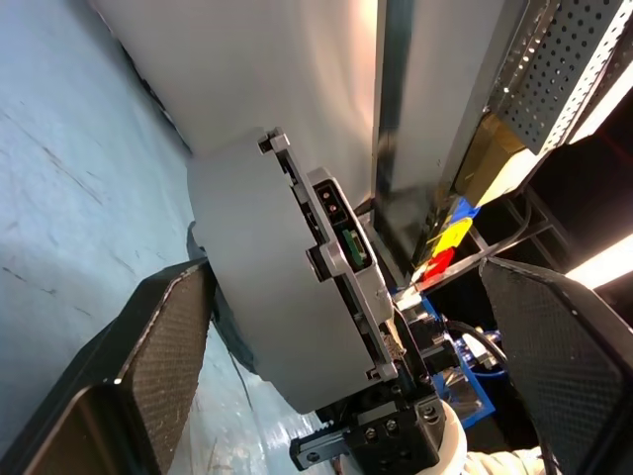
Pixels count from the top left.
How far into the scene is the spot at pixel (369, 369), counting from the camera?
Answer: 3.9 inches
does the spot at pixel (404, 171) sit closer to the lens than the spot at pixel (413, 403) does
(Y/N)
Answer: N
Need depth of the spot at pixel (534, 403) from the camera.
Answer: 3.2 inches
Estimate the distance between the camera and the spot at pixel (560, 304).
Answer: 2.8 inches
